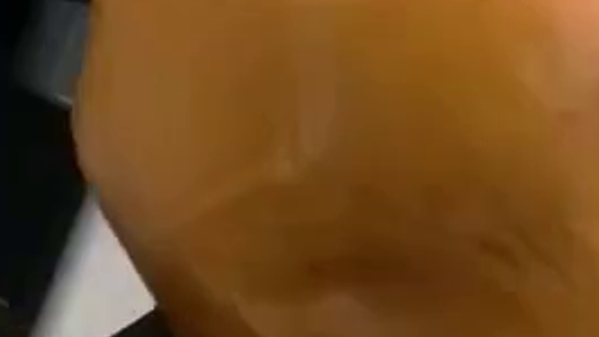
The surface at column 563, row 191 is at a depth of 5.9 centimeters.
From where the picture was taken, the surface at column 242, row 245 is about 6.6 centimeters away.
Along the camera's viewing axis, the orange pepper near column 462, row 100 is 5.8 centimeters out.
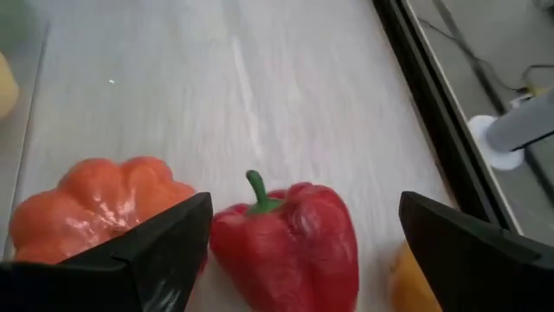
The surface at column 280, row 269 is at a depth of 12.0 centimeters.
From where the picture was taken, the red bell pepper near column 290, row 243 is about 12.0 centimeters away.
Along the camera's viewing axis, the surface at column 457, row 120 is 23.2 centimeters out.
